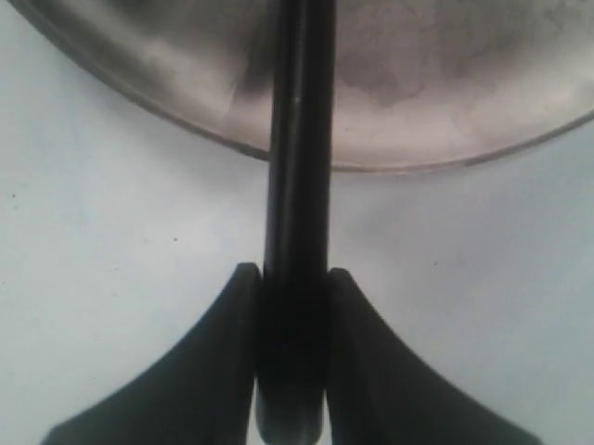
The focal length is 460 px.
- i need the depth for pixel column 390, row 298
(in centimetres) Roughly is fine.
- approximately 17 centimetres
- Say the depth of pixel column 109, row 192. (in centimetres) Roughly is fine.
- approximately 15 centimetres
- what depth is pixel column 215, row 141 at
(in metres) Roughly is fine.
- approximately 0.14 metres
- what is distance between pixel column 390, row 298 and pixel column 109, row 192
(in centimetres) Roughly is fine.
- approximately 10 centimetres
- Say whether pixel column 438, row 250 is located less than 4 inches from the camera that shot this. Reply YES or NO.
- NO
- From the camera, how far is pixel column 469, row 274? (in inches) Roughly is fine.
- approximately 7 inches
